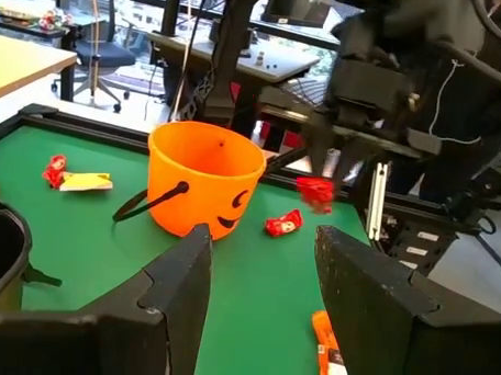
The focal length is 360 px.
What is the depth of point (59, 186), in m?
0.56
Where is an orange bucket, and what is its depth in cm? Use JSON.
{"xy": [207, 161], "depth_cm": 62.4}
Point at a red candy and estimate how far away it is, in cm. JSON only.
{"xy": [285, 225], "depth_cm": 60.3}
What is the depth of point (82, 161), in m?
0.66
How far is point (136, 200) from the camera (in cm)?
58.8
